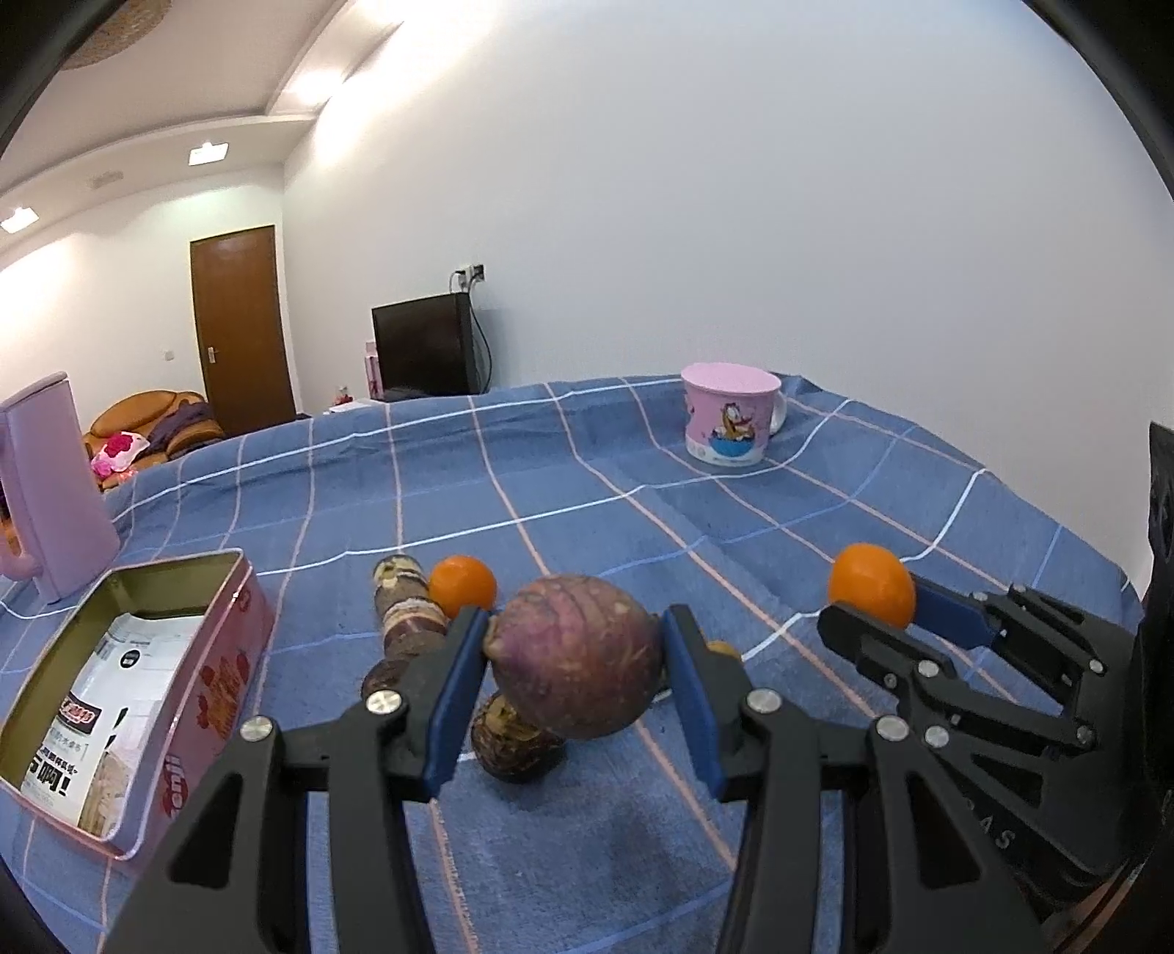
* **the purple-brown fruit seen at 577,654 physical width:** 4.5cm
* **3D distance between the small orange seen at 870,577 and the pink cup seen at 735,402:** 28.6cm
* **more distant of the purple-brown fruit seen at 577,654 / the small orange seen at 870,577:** the small orange
